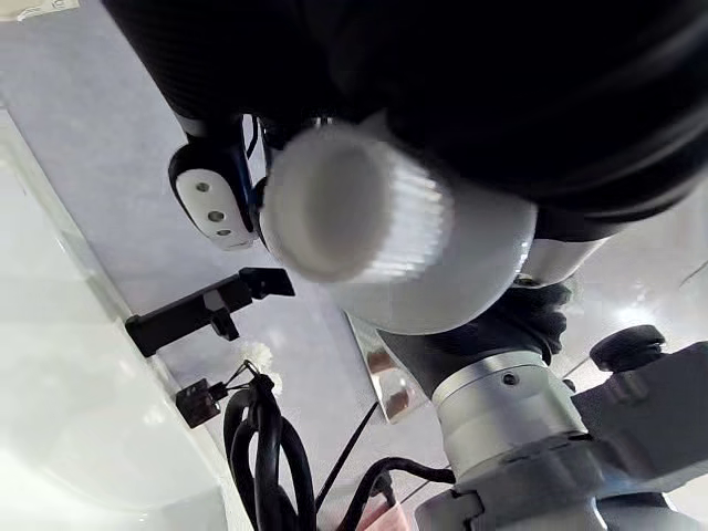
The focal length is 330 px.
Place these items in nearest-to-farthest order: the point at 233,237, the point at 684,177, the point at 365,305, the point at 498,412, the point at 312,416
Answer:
the point at 684,177 < the point at 365,305 < the point at 233,237 < the point at 498,412 < the point at 312,416

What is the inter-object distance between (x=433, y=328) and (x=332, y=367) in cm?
51.8

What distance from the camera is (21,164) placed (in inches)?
13.94

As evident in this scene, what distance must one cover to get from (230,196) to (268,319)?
440 millimetres

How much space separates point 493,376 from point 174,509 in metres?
0.384

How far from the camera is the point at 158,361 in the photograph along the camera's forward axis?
43.6 centimetres

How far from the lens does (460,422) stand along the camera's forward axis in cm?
22.0

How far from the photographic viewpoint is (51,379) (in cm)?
30.4

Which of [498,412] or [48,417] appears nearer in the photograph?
[498,412]

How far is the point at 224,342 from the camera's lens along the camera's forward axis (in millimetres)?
497

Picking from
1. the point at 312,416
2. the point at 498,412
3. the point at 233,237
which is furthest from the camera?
the point at 312,416

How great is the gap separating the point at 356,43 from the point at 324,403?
1.967 feet

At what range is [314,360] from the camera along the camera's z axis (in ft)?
1.862

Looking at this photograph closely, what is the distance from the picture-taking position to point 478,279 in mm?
82

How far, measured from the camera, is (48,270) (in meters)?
0.309

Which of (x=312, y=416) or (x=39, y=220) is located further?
(x=312, y=416)

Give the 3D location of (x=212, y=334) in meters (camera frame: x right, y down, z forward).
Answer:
(-0.218, 0.085, 0.488)

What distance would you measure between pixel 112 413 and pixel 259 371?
15.7cm

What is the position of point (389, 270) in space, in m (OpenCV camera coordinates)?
(0.006, -0.001, 0.079)

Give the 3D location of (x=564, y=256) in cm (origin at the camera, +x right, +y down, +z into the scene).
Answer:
(6.4, -0.6, 10.6)

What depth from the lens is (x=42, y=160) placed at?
37.4 centimetres

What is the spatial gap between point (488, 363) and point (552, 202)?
178 mm

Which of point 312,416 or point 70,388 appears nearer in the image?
point 70,388
